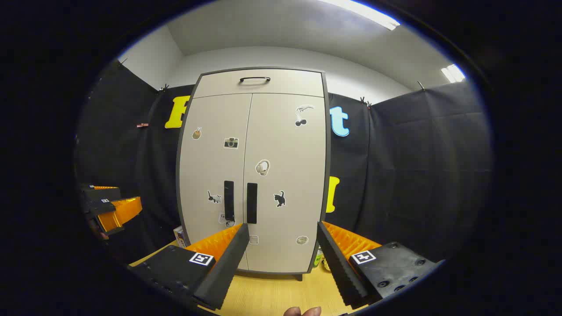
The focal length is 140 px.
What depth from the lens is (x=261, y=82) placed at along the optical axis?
0.465 m

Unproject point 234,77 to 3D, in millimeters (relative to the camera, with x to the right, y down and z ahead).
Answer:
(-197, -397, 465)

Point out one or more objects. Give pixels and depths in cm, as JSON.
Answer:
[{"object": "black handle", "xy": [254, 79], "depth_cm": 46.6}, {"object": "beige double-door shoe cabinet", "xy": [259, 175], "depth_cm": 42.7}]

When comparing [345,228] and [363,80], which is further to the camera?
[363,80]

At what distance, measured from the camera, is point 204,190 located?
42.3cm

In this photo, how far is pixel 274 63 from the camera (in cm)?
121.6

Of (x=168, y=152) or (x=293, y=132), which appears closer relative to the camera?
(x=293, y=132)

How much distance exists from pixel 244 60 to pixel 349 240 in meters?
1.835

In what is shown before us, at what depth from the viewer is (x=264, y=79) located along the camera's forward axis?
0.466 metres

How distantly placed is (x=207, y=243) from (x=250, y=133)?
1.299 feet

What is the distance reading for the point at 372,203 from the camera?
911 millimetres

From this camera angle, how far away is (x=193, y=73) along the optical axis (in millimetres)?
1046

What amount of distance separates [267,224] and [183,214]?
1.100ft

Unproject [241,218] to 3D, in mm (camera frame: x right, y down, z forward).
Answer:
(-134, 217, 423)

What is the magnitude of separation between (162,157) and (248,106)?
0.900 metres

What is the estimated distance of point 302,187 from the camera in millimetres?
424

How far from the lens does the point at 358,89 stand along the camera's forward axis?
48.22 inches

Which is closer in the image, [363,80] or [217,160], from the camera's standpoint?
[217,160]
